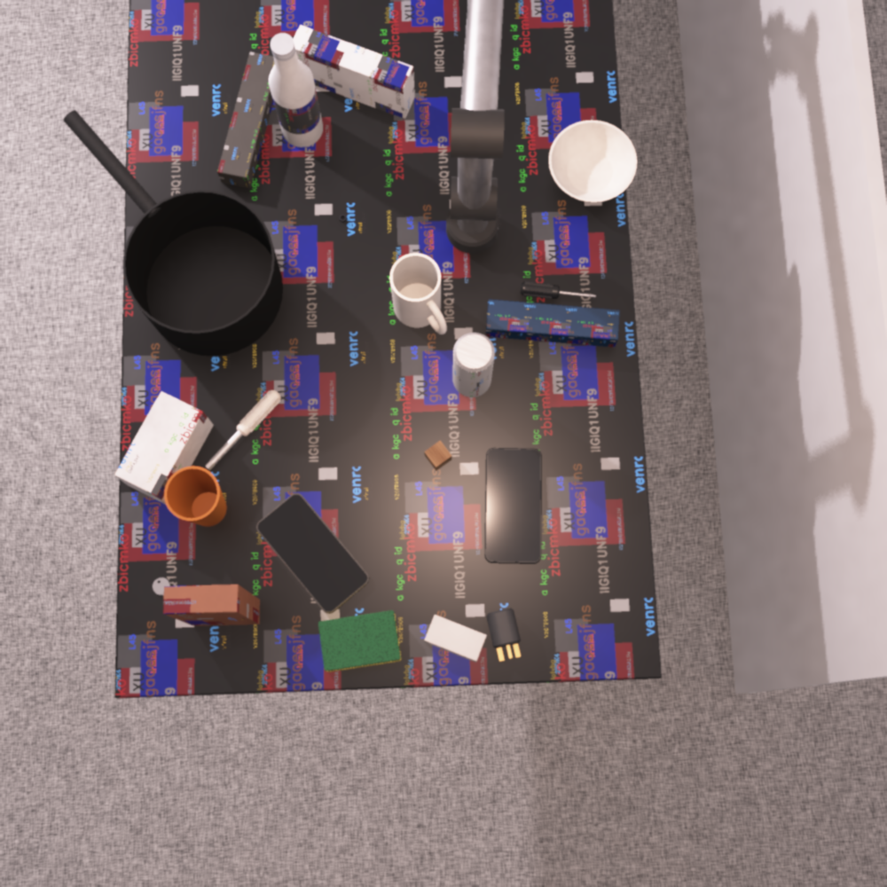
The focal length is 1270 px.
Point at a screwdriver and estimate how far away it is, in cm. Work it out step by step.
Pixel: (248, 423)
Endpoints: (207, 468), (277, 393)
Span in pixels = sqrt((277 - 207)^2 + (468 - 393)^2) = 103 px
Actual span: about 13.9 cm
Depth = focal length * actual span / span in pixels = 1270 * 13.9 / 103 = 171.4 cm
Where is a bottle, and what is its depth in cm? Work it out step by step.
Pixel: (294, 94)
Endpoints: (271, 95), (314, 84)
Span in pixels = sqrt((314 - 271)^2 + (95 - 84)^2) = 44 px
Actual span: about 5.8 cm
Depth = focal length * actual span / span in pixels = 1270 * 5.8 / 44 = 167.4 cm
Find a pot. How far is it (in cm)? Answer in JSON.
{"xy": [195, 262], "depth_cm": 178.6}
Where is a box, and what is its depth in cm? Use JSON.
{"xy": [357, 72], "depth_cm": 175.7}
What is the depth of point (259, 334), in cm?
175.3
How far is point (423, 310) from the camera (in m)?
1.70
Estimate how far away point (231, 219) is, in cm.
176.6
